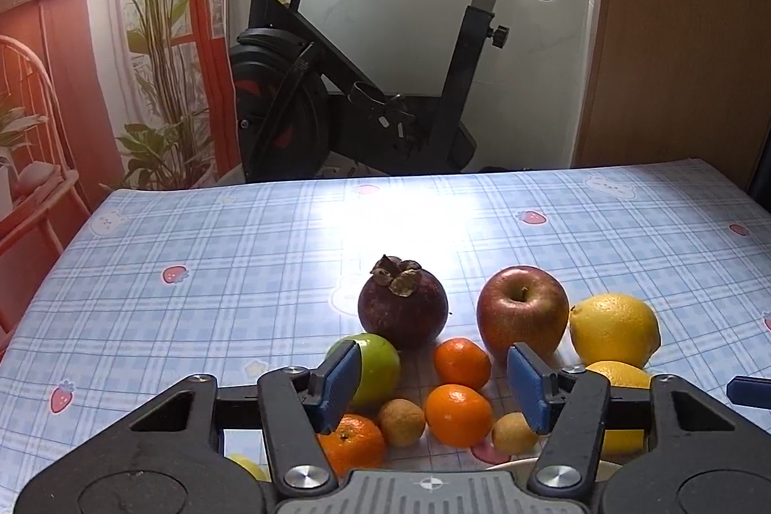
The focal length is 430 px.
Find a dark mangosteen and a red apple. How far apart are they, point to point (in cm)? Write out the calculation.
Dark mangosteen: at (402, 299), depth ≈ 26.7 cm
Red apple: at (522, 311), depth ≈ 25.8 cm
Difference in the image plane ≈ 7.4 cm
Depth difference = 26.7 - 25.8 = 0.9 cm
Distance = √(difference in the image plane² + depth difference²) = √(7.4² + 0.9²) = 7.5 cm
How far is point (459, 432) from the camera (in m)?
0.222
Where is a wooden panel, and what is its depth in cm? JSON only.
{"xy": [688, 16], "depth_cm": 47.7}
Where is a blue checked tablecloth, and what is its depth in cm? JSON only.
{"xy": [212, 262], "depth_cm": 36.0}
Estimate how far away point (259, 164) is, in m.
1.228
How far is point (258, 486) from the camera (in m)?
0.055
